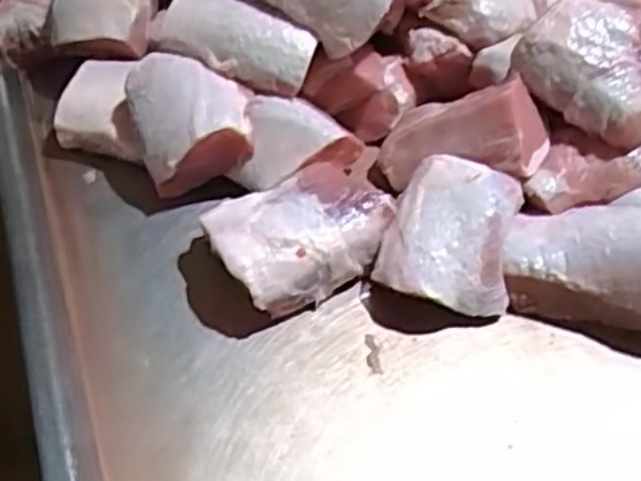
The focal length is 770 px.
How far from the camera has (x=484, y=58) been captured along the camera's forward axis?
0.863 meters

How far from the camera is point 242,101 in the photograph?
2.638ft

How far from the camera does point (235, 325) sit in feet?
2.325

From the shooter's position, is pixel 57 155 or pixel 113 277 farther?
pixel 57 155

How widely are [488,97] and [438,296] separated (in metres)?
0.224

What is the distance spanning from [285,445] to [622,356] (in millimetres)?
320

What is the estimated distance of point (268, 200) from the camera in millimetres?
742

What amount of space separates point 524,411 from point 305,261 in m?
0.231

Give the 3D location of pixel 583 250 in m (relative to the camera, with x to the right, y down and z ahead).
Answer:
(0.241, 0.009, 0.714)

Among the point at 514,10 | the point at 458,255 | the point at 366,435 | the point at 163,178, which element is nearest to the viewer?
the point at 366,435

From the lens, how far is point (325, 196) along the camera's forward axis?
2.427 feet

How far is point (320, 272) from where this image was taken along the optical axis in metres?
0.705

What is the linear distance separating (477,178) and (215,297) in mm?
276

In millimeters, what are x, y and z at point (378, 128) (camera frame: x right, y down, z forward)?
(66, -128, 881)

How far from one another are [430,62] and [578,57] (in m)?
0.170

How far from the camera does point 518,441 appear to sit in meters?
0.650

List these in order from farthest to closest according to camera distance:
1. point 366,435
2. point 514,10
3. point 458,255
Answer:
point 514,10, point 458,255, point 366,435

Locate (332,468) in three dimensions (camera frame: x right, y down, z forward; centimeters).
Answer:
(1.0, 18.6, 63.0)

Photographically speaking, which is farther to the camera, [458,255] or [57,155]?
[57,155]

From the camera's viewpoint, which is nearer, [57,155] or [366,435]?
[366,435]

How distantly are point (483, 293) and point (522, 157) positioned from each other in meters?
0.141

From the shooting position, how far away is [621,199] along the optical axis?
0.774 meters

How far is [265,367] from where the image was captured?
68.0 cm
